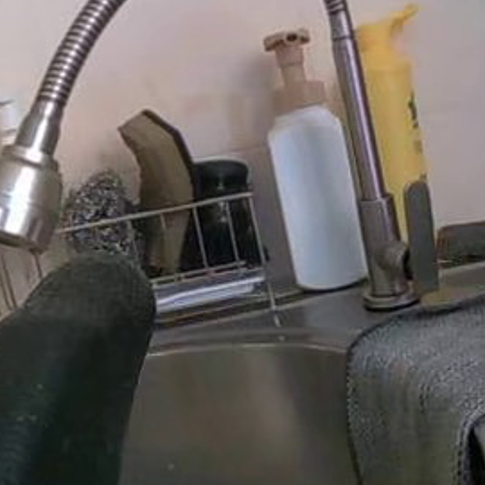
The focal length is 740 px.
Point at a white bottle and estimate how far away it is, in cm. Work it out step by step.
Location: (308, 135)
Endpoints: (286, 33), (334, 287)
Size in pixels = √((334 − 286)² + (287 − 33)²) = 258 px
Real size ≈ 19.4 cm
Distance from the camera = focal length × real size / size in pixels = 740 × 19.4 / 258 = 55.6 cm
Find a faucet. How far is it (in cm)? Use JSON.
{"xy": [15, 193], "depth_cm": 32.9}
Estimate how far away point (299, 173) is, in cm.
54.5
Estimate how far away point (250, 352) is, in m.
0.496
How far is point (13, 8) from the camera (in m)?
0.573
